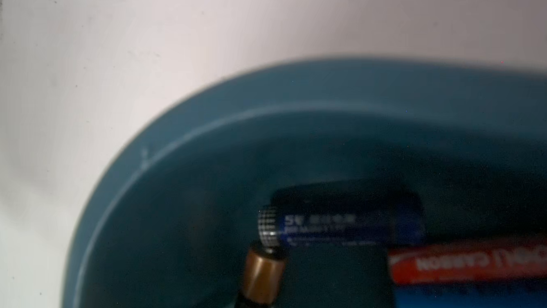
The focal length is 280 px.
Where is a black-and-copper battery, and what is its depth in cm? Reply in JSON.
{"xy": [266, 260], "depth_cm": 9.2}
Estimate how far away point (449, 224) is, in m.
0.08
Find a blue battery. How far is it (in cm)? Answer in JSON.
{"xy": [386, 220], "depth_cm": 7.6}
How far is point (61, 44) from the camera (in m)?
0.14
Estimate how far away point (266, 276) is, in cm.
9.3
